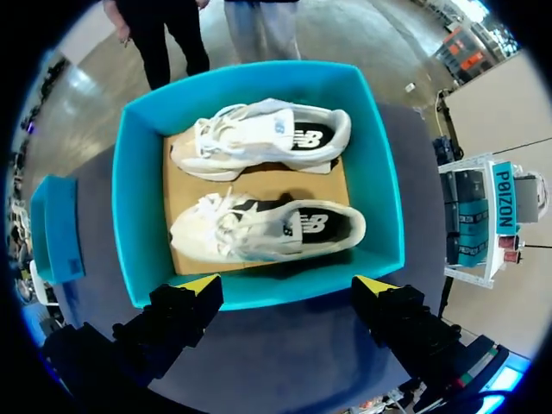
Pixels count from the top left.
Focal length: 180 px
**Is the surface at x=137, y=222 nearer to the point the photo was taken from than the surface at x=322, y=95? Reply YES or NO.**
YES

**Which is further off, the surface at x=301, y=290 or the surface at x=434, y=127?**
The surface at x=434, y=127

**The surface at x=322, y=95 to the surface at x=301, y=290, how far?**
Roughly 300 mm

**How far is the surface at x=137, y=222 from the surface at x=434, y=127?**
Roughly 2268 mm

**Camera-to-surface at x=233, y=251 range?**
Roughly 208 mm

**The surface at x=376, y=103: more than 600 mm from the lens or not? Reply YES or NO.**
NO

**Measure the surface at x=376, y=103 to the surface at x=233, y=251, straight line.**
Roughly 452 mm

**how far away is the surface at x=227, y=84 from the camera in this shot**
Roughly 204 mm

